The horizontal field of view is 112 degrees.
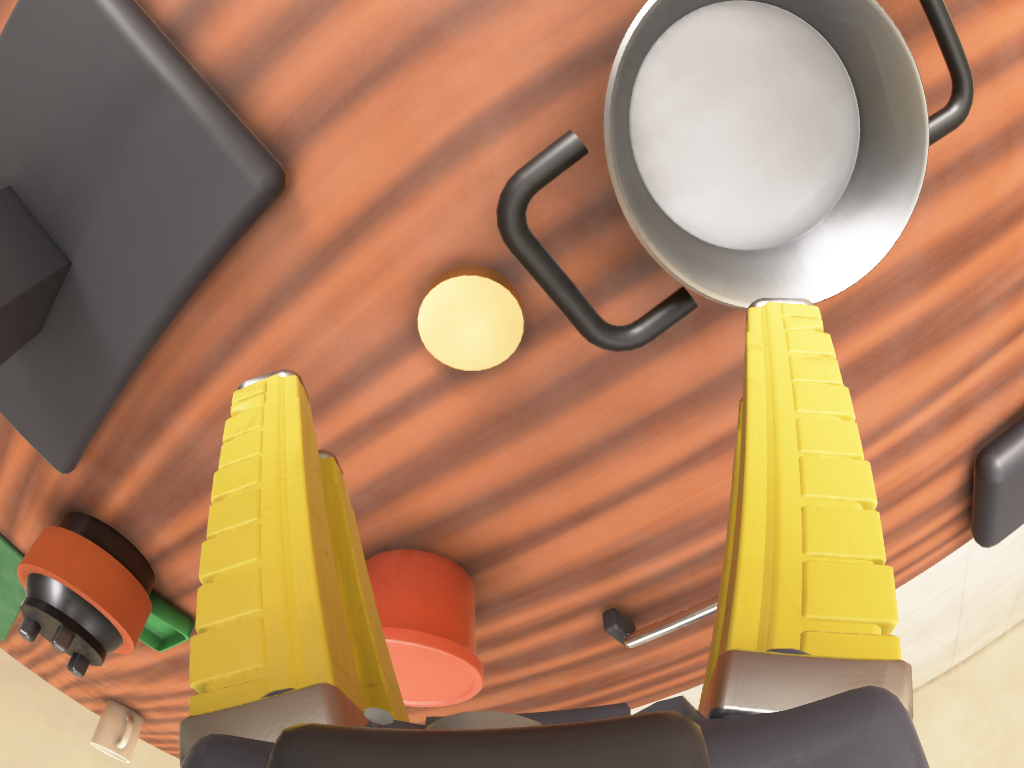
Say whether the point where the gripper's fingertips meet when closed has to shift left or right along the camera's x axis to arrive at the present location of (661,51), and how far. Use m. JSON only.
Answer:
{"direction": "right", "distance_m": 0.046}

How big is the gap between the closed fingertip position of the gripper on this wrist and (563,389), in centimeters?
10.2

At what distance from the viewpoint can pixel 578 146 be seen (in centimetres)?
15.1

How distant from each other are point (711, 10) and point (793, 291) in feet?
0.346

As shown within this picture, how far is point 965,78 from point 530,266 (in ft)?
0.626

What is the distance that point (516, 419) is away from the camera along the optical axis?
256 millimetres

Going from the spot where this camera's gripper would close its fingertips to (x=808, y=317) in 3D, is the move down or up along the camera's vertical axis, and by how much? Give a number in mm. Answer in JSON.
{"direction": "up", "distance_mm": 20}

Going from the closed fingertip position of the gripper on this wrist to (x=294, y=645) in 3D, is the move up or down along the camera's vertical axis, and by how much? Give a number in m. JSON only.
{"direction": "down", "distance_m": 0.034}

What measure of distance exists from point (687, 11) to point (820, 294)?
110 millimetres

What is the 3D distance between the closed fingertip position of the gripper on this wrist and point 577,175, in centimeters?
9.9

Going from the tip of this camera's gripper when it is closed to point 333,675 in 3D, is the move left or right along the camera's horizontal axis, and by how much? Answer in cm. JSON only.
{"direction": "left", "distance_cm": 2.9}

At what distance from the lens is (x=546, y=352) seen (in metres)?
0.236

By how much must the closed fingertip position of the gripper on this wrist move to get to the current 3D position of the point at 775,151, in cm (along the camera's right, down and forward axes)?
(9.4, -9.0, 1.8)

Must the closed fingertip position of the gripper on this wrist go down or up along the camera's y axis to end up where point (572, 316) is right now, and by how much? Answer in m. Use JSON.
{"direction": "up", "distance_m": 0.027}

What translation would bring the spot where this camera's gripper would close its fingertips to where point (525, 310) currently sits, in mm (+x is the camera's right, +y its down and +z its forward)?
(1, -36, 78)

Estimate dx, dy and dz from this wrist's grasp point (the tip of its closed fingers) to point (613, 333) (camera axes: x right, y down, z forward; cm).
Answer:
(3.2, -2.2, 3.9)

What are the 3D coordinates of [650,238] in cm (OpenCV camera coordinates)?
(4.4, -4.6, 15.9)

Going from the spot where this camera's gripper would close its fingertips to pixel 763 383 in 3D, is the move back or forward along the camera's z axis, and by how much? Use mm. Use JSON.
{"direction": "back", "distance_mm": 48}

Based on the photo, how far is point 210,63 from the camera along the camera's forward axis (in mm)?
161

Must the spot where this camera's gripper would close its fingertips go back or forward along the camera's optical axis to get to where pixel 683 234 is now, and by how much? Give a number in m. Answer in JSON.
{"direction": "forward", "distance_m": 0.034}
